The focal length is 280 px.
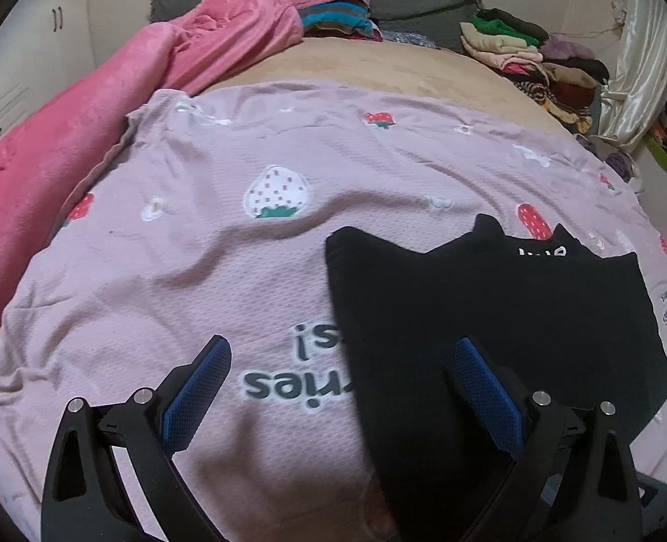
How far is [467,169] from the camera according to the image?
1.007 ft

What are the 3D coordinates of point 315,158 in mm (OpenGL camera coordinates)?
(-19, 115, -269)

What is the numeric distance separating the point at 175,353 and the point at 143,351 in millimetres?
27

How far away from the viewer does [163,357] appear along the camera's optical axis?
150mm

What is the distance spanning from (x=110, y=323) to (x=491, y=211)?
36.9 centimetres

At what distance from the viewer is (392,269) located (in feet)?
0.587

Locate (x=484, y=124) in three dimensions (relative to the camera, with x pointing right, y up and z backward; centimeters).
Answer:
(28.0, 27.3, -40.7)

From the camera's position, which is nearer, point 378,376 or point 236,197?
point 378,376

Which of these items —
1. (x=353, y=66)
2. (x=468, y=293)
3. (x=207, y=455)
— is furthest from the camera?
(x=353, y=66)

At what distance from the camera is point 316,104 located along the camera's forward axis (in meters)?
0.369

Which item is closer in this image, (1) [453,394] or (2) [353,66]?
(1) [453,394]

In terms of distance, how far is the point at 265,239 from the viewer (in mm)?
201

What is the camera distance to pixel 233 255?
0.625 ft

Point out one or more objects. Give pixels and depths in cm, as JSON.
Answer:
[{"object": "lilac waffle-textured sheet", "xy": [171, 265], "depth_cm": 16.7}, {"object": "black garment", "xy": [490, 319], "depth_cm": 17.3}]

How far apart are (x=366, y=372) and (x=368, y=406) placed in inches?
0.79

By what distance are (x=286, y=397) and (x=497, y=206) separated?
284 mm

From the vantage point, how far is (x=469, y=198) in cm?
26.8

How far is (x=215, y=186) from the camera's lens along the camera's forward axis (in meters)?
0.237
